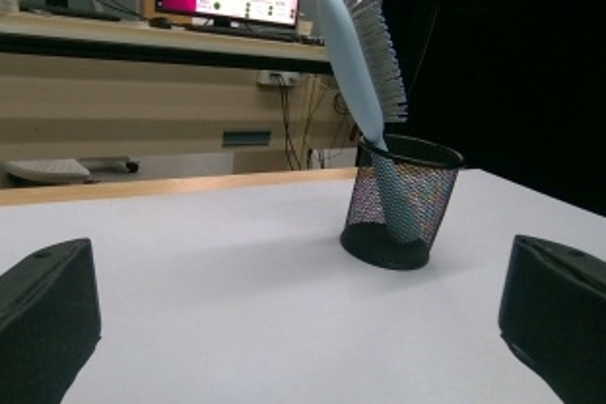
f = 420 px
(1) The cup at pixel (406, 173) — how wide is it in reality?
Solution: 7.6 centimeters
(2) What's the depth to the cup at pixel (406, 173)?
Solution: 32.8 centimeters
